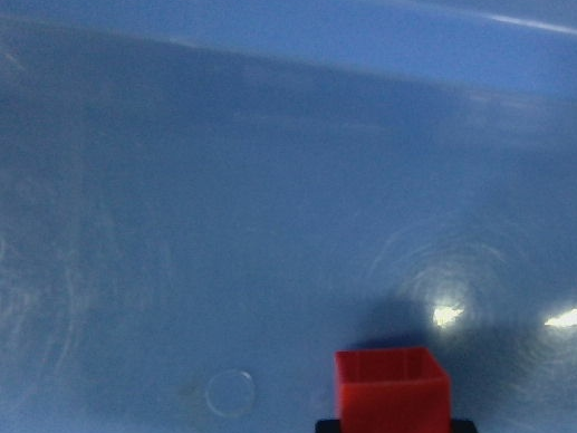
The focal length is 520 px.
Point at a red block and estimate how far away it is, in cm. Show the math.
Location: (393, 391)
Opposite edges: (341, 430), (448, 426)
Apparent span = sqrt((448 - 341)**2 + (430 - 426)**2) = 107 px
True span ~ 3.0 cm
Depth = focal length * true span / apparent span = 520 * 3.0 / 107 = 14.6 cm
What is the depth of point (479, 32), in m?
0.144
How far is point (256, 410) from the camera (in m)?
0.173
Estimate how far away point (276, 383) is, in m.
0.173
